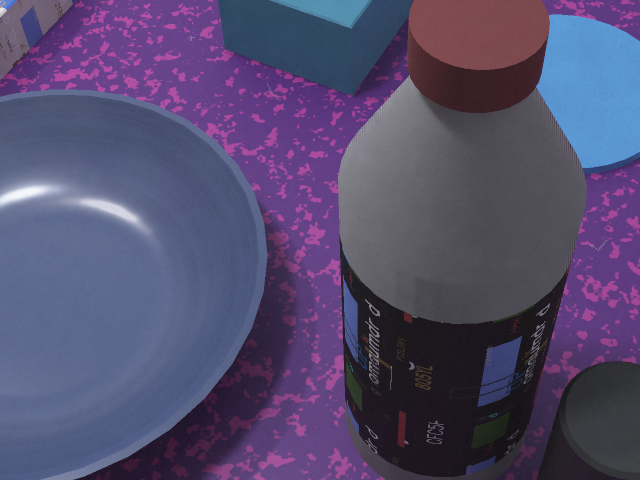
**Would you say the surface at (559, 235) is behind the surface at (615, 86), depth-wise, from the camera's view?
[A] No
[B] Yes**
[A]

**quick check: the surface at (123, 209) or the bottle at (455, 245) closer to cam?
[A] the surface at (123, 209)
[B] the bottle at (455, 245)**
[B]

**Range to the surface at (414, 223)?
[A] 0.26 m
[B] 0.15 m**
[A]

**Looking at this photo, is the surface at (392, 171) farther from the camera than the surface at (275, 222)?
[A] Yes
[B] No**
[B]

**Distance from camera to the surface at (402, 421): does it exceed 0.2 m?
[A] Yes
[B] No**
[A]

